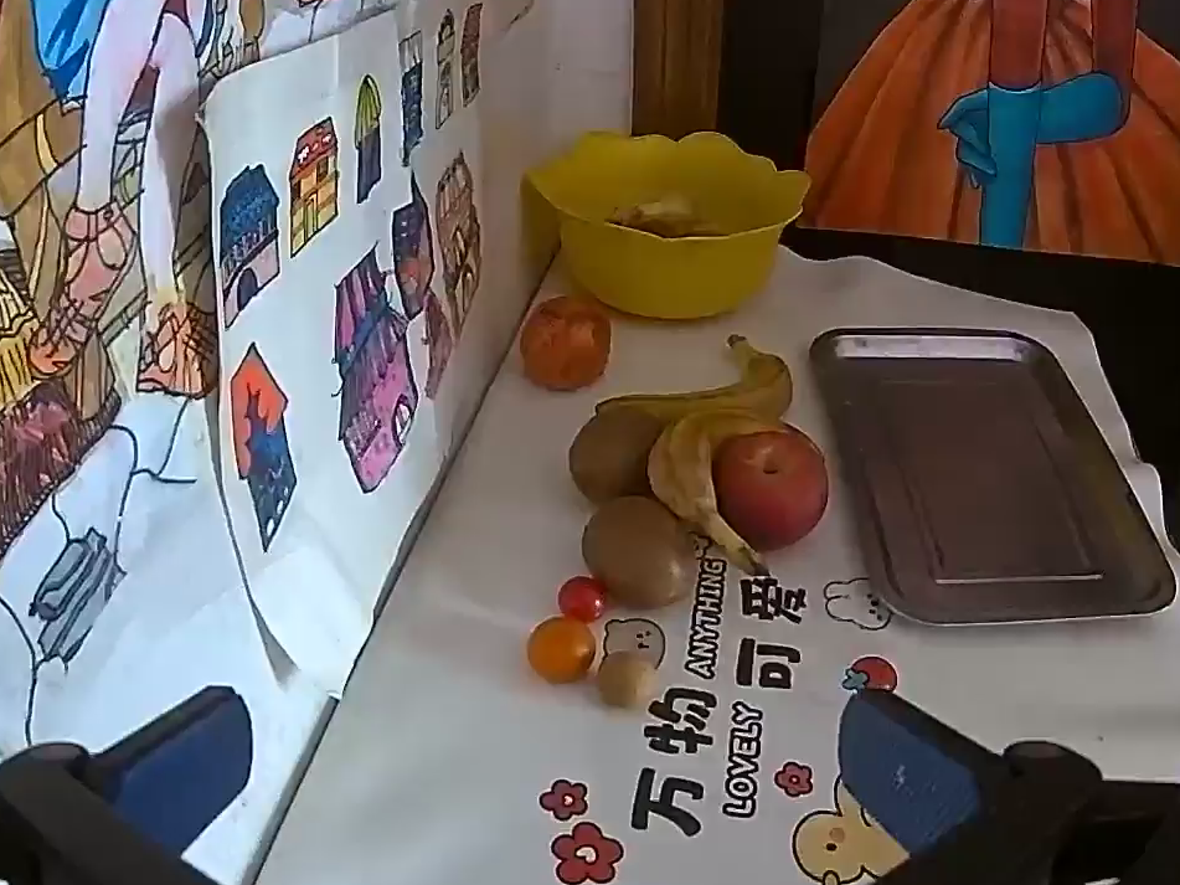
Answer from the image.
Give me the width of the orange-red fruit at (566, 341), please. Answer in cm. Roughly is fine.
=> 6 cm
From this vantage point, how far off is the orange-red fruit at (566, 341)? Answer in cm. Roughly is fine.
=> 61 cm
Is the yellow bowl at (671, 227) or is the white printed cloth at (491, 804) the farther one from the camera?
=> The yellow bowl
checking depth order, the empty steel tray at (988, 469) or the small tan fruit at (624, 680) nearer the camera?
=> The small tan fruit
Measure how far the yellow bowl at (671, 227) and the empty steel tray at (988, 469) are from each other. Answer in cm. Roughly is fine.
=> 28 cm
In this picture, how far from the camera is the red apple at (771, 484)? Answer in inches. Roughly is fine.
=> 19 in
